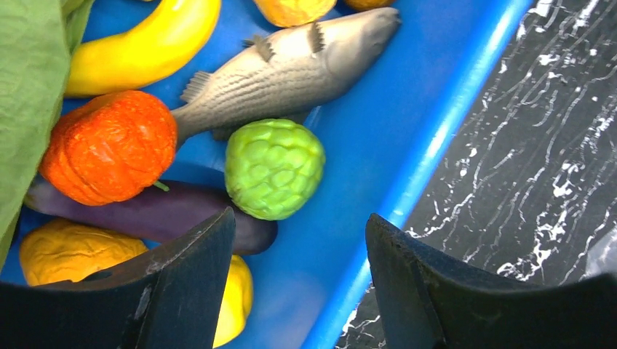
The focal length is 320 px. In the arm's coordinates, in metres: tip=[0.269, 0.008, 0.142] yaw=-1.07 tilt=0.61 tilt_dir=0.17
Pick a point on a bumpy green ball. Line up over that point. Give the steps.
Bumpy green ball: at (275, 155)
Where the gripper would land: (281, 182)
Offset right in the image ≈ -0.003 m
Offset up in the image ≈ 0.017 m
Image right, in the arm's axes = (cos(yaw), sin(yaw)) = (cos(-1.07), sin(-1.07)) = (0.480, -0.877)
Image up, in the arm's axes = (-sin(yaw), cos(yaw)) = (0.877, 0.480)
Move = offset right · image right + offset up · image up = -0.003 · (0.480, -0.877) + 0.017 · (0.877, 0.480) = (0.013, 0.011) m
Target = tip + move = (0.269, 0.008) + (0.013, 0.011) = (0.282, 0.019) m
Length of the move = √(0.013² + 0.011²) = 0.017 m
Lined up before moving (within 0.02 m)? 0.017 < 0.02, so yes
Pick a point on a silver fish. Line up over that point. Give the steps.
Silver fish: at (298, 67)
Where the gripper would land: (281, 182)
Offset right in the image ≈ 0.017 m
Offset up in the image ≈ 0.071 m
Image right, in the arm's axes = (cos(yaw), sin(yaw)) = (cos(-1.07), sin(-1.07)) = (0.480, -0.877)
Image up, in the arm's axes = (-sin(yaw), cos(yaw)) = (0.877, 0.480)
Move = offset right · image right + offset up · image up = 0.017 · (0.480, -0.877) + 0.071 · (0.877, 0.480) = (0.070, 0.019) m
Target = tip + move = (0.269, 0.008) + (0.070, 0.019) = (0.339, 0.027) m
Length of the move = √(0.070² + 0.019²) = 0.073 m
Lined up before moving (within 0.02 m)? 0.073 ≥ 0.02, so no
